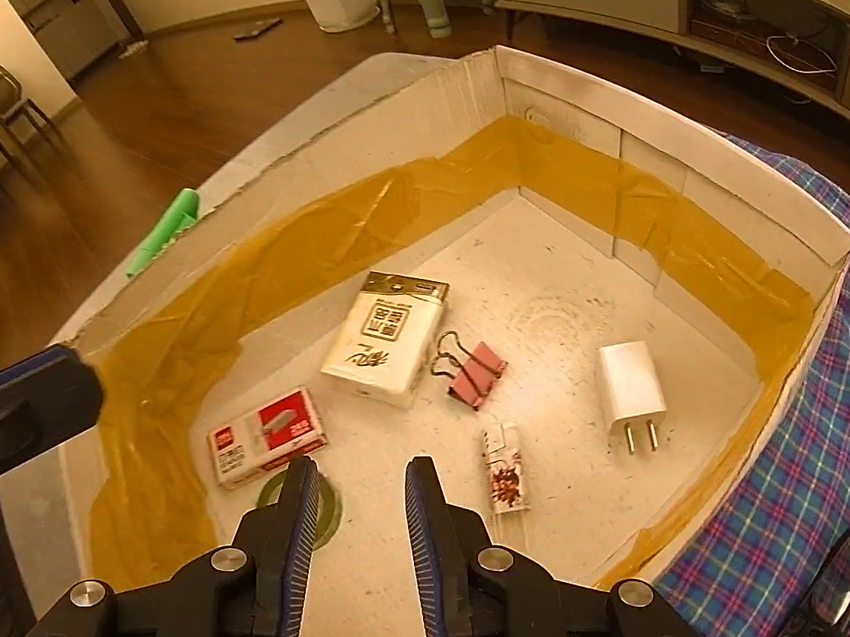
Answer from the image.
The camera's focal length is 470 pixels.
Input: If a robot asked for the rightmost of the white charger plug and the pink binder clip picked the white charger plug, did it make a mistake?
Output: no
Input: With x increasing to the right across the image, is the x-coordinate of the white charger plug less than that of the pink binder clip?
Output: no
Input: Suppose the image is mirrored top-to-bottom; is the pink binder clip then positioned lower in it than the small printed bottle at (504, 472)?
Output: yes
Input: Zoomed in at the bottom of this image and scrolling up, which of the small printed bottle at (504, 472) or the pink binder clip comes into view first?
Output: the small printed bottle
